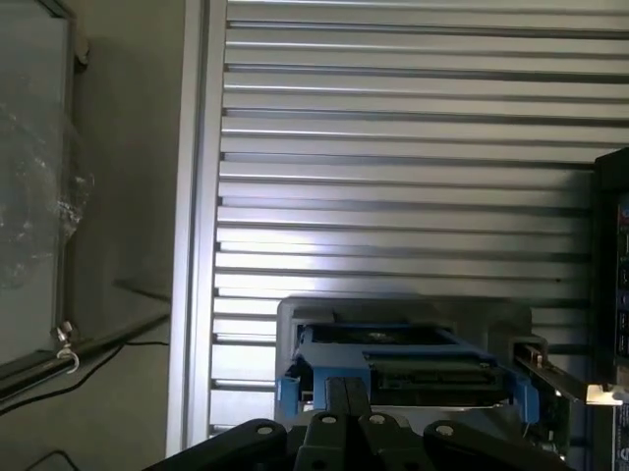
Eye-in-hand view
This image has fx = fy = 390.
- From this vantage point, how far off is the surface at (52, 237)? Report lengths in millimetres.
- 1045 mm
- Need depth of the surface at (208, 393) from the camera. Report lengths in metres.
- 0.333 m
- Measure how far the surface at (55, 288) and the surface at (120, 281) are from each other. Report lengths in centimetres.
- 17.1 cm
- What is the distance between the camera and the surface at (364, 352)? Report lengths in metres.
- 0.211 m
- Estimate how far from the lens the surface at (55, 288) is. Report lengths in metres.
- 1.060 m
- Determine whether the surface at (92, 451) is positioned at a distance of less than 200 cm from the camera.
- yes
